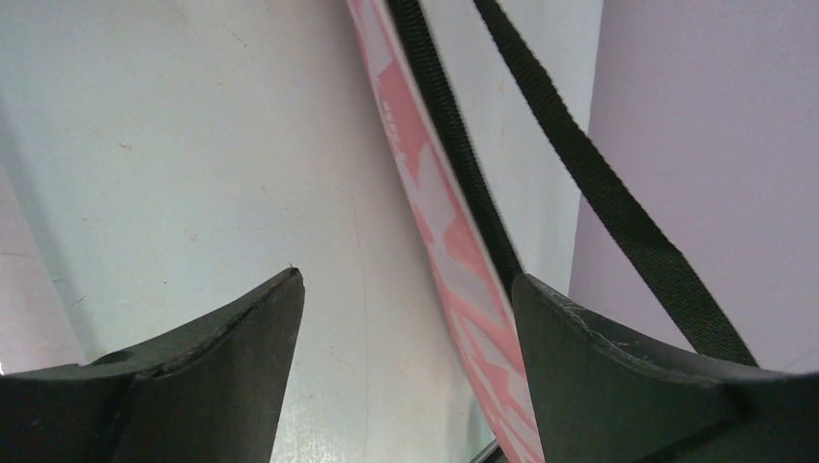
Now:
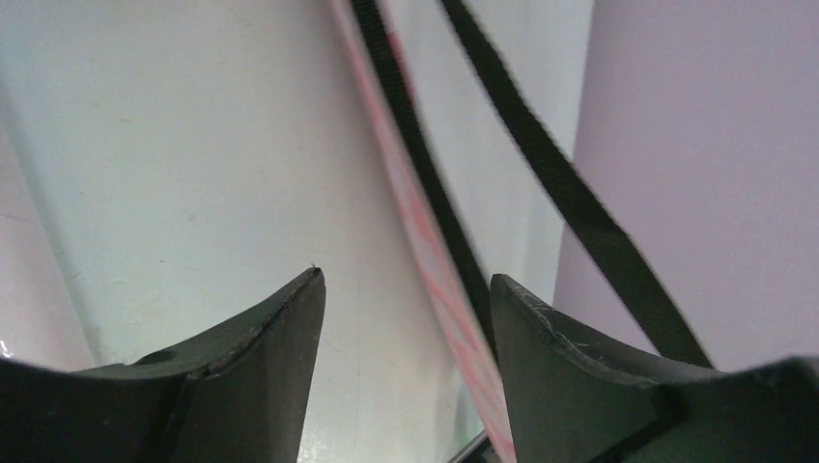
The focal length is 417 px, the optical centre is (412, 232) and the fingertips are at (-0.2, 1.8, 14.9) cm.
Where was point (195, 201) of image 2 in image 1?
[198, 221]
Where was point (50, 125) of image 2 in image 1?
[51, 155]
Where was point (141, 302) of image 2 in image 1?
[146, 323]
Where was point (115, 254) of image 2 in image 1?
[118, 277]
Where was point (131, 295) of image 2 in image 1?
[136, 317]
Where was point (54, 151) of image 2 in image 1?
[55, 180]
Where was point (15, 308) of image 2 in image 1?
[13, 343]
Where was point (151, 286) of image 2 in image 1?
[155, 307]
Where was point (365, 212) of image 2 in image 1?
[372, 222]
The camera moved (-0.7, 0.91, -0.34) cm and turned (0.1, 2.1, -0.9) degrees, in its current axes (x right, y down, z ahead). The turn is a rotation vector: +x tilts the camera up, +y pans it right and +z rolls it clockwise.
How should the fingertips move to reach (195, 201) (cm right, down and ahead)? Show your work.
Same point in image 1: (198, 221)
Lens distortion: small
Without the rotation = (198, 221) rotated by (-0.1, -2.1, 0.9) degrees = (179, 218)
Disparity in y = 218 − 201 = 17 px
Pixels from centre = 218 − 232 = -14 px
Depth = (focal length × move down − pixels from centre × move ahead) ÷ disparity = (417 × 0.91 − (-14) × (-0.34)) ÷ 17 = (379.47 − 4.76) ÷ 17 = 374.71 ÷ 17 = 22.0 cm
Right of the camera ≈ -11.6 cm
Down from the camera ≈ -1.7 cm
Offset = (right, down, depth) − fingertips = (-11.6, -1.7, 22.0) − (-0.2, 1.8, 14.9) = (-11.4, -3.5, 7.1) cm
Would the fingertips close on that exact spot? no
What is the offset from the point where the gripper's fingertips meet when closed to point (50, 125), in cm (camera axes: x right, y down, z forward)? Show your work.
Same point in image 1: (51, 155)
Lens distortion: small
Without the rotation = (51, 155) rotated by (-0.1, -2.1, 0.9) degrees = (25, 147)
Disparity in x = 25 − 50 = -25 px
Pixels from centre = 25 − 412 = -387 px
Depth = (focal length × move right − pixels from centre × move ahead) ÷ disparity = (417 × (-0.7) − (-387) × (-0.34)) ÷ (-25) = (-291.9 − 131.58) ÷ (-25) = -423.48 ÷ (-25) = 16.9 cm
Right of the camera ≈ -14.9 cm
Down from the camera ≈ -4.4 cm
Offset = (right, down, depth) − fingertips = (-14.9, -4.4, 16.9) − (-0.2, 1.8, 14.9) = (-14.7, -6.2, 2.0) cm
Would the fingertips close on that exact spot? no
